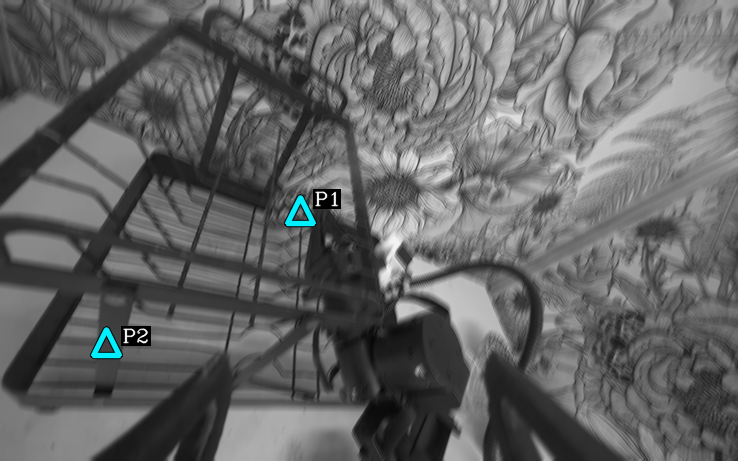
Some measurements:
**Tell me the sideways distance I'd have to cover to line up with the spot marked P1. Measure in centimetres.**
8 cm left

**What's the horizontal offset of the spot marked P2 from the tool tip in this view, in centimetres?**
14 cm left

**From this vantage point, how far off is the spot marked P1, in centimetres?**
About 34 cm

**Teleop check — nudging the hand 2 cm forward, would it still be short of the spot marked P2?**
Yes

